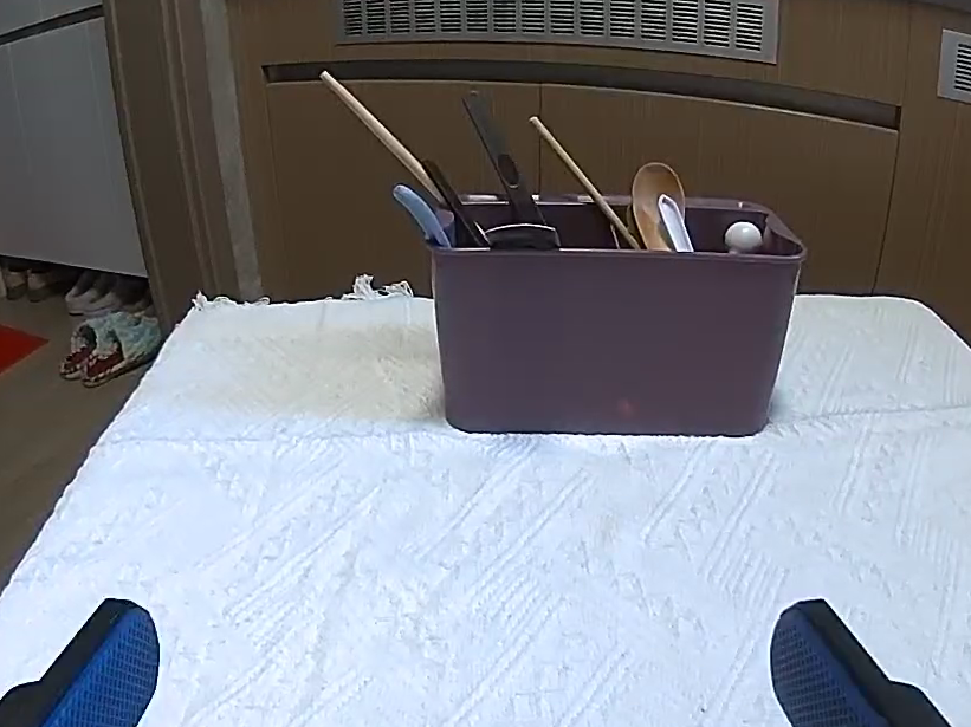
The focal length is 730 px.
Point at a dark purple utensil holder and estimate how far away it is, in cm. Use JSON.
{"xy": [577, 338], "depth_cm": 35.8}
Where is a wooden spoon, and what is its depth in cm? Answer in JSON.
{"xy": [656, 177], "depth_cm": 38.5}
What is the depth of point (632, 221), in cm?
39.3
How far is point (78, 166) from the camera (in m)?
1.540
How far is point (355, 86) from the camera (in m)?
0.968
